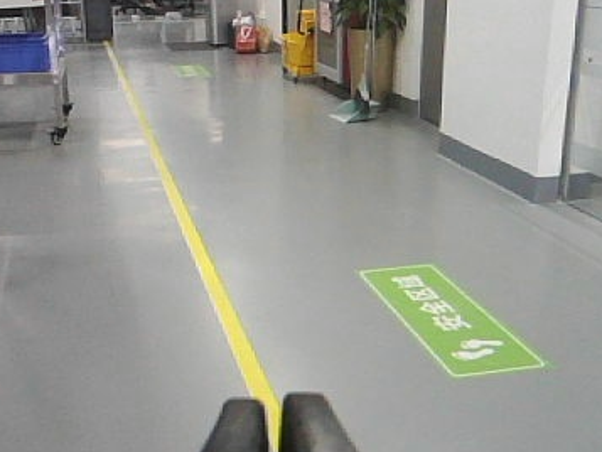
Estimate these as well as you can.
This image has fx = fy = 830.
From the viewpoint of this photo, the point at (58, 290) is 2.61 m away.
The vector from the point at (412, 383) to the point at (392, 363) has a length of 0.11 m.
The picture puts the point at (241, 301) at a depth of 2.54 m.
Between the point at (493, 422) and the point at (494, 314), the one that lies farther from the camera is the point at (494, 314).
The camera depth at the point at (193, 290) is 2.61 m.
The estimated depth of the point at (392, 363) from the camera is 2.17 m.
